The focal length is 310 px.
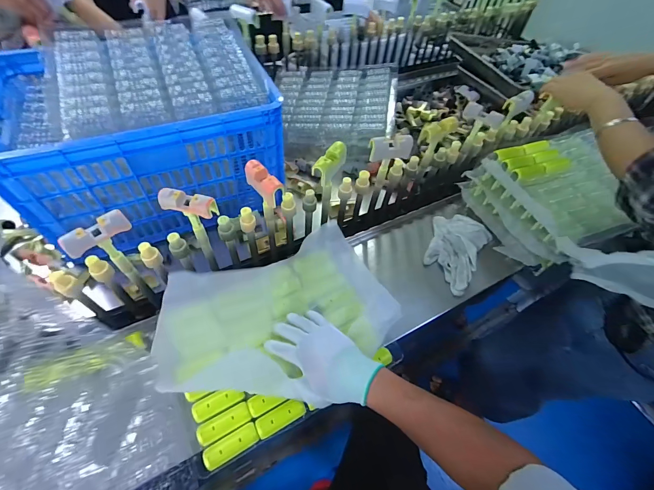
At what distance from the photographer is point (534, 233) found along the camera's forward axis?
2.241 feet

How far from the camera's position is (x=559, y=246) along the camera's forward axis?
22.35 inches

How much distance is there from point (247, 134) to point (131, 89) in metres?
0.207

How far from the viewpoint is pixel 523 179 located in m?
0.700

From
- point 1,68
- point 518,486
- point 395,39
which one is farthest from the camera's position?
point 395,39

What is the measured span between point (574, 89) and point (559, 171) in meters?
0.181

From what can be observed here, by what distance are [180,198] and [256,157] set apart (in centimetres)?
24.7

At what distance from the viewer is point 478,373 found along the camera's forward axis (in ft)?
3.701

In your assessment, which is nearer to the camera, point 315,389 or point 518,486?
point 518,486

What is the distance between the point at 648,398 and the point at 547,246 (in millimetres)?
405

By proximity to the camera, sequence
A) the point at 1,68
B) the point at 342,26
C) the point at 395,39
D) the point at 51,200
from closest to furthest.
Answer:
the point at 51,200, the point at 1,68, the point at 342,26, the point at 395,39

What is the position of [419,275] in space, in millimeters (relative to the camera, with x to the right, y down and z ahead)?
(206, 68, 704)

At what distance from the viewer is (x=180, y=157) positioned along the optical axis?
1.899 feet

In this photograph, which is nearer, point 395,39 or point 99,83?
point 99,83

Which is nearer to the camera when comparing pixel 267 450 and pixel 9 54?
pixel 9 54

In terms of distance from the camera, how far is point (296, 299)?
1.941ft

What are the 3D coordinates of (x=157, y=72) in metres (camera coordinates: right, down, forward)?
(-0.315, -0.320, 0.584)

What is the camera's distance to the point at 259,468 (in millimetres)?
1184

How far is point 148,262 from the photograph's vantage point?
0.483m

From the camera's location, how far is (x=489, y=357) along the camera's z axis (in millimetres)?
1048

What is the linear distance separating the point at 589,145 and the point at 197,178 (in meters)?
0.889

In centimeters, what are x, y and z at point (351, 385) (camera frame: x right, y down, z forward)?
(3.6, 20.7, 46.0)

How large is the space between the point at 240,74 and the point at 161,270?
15.53 inches
